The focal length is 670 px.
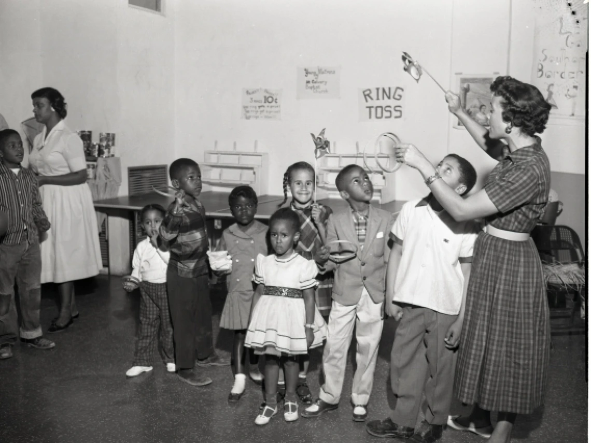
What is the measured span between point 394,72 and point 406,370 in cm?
345

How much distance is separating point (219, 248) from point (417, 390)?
1.30m

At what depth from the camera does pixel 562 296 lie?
5.12m

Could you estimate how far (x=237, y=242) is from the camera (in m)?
3.69

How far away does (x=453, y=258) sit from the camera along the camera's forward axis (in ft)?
9.93

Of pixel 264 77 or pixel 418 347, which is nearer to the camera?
pixel 418 347

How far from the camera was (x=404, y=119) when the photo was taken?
5898 mm

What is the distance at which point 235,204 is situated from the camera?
3.68 metres

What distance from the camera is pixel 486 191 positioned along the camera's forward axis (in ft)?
8.72

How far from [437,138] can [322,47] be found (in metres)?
1.35

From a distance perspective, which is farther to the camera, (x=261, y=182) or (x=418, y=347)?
(x=261, y=182)

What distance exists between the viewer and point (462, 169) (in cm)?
297

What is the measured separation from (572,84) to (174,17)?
381 centimetres

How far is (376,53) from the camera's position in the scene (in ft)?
19.5

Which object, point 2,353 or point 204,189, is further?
point 204,189

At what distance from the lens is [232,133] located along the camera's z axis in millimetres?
6684

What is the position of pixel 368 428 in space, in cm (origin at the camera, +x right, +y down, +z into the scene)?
(35, 99, 323)

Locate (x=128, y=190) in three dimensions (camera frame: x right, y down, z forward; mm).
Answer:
(-1607, -295, 6488)

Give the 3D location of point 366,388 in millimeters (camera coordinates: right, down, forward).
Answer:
(361, 847, 3404)

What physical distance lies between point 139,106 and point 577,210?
4071 mm

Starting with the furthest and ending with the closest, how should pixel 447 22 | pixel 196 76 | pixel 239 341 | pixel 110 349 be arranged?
pixel 196 76
pixel 447 22
pixel 110 349
pixel 239 341

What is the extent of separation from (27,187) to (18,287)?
67 cm

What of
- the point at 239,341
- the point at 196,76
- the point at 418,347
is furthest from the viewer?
the point at 196,76
